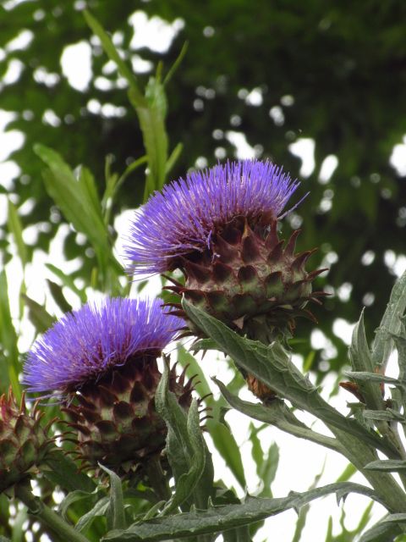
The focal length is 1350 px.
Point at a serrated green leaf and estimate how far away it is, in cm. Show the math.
Pixel: (281, 376)
Edge pixels: (183, 305), (396, 452)
Size in pixels = sqrt((396 - 183)^2 + (452 - 305)^2) = 259 px
Physical size: about 11.5 cm
Depth = focal length * physical size / size in pixels = 1350 * 11.5 / 259 = 59.9 cm
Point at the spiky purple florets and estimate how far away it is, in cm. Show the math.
Pixel: (205, 211)
Edge pixels: (125, 250), (286, 174)
Size in pixels = sqrt((286 - 125)^2 + (250 - 174)^2) = 178 px
Physical size: about 8.8 cm
Depth = focal length * physical size / size in pixels = 1350 * 8.8 / 178 = 66.7 cm
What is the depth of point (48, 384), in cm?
69.1
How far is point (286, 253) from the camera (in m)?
0.658
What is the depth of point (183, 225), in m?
0.661
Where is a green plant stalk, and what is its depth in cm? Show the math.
Pixel: (157, 479)
Edge pixels: (150, 458), (165, 500)
Size in pixels = sqrt((165 - 150)^2 + (500 - 458)^2) = 45 px
Physical size: about 2.2 cm
Depth = focal length * physical size / size in pixels = 1350 * 2.2 / 45 = 66.0 cm
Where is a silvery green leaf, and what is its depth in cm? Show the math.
Pixel: (227, 515)
Edge pixels: (105, 540), (371, 489)
Size in pixels = sqrt((371 - 105)^2 + (540 - 489)^2) = 271 px
Physical size: about 11.5 cm
Depth = focal length * physical size / size in pixels = 1350 * 11.5 / 271 = 57.3 cm
